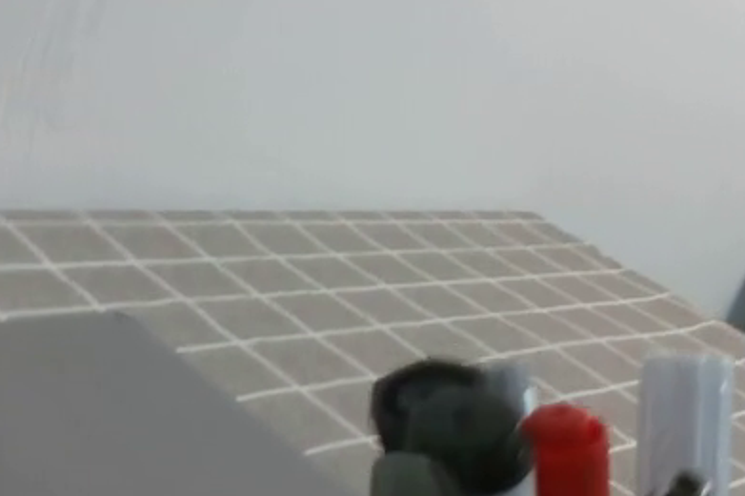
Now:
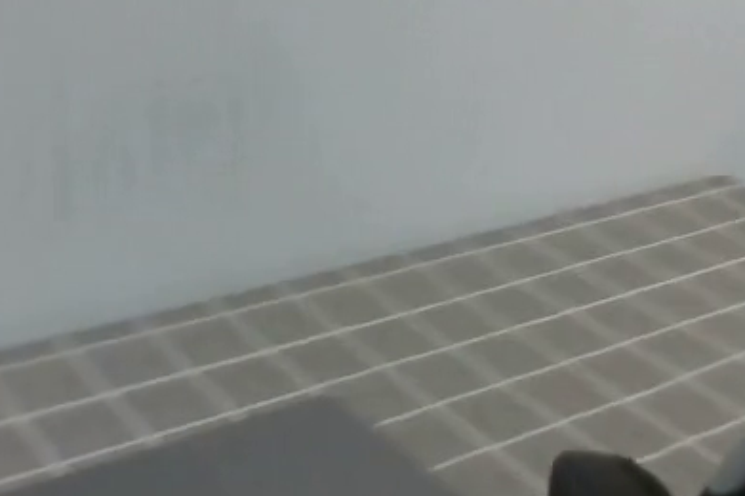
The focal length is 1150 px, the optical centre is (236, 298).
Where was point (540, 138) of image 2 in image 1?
[366, 114]
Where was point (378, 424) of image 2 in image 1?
[179, 349]
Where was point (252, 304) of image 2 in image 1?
[34, 222]
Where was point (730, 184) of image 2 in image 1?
[536, 219]
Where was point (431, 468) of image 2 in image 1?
[235, 397]
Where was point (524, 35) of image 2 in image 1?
out of view
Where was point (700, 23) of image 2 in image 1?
[530, 34]
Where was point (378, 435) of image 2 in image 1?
[177, 359]
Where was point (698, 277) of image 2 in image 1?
[511, 281]
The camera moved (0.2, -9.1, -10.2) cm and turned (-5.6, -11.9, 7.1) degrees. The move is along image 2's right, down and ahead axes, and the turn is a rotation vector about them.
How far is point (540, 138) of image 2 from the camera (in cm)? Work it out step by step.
Same point in image 1: (366, 114)
Lens distortion: small
Corrected for the turn = (366, 114) rotated by (5.6, 11.9, -7.1) degrees = (589, -46)
Shift in y = -46 − 138 = -184 px
Pixels from centre = -46 − 298 = -344 px
Depth = (focal length × move down − pixels from centre × move ahead) / shift = (1150 × (-9.1) − (-344) × (-10.2)) / (-184) = (-10465 − 3508.8) / (-184) = -13973.8 / (-184) = 75.9 cm
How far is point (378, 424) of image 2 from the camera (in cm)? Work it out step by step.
Same point in image 1: (179, 349)
Lens distortion: small
Corrected for the turn = (179, 349) rotated by (5.6, 11.9, -7.1) degrees = (419, 228)
Shift in y = 228 − 424 = -196 px
Pixels from centre = 228 − 298 = -70 px
Depth = (focal length × move down − pixels from centre × move ahead) / shift = (1150 × (-9.1) − (-70) × (-10.2)) / (-196) = (-10465 − 714) / (-196) = -11179 / (-196) = 57.0 cm
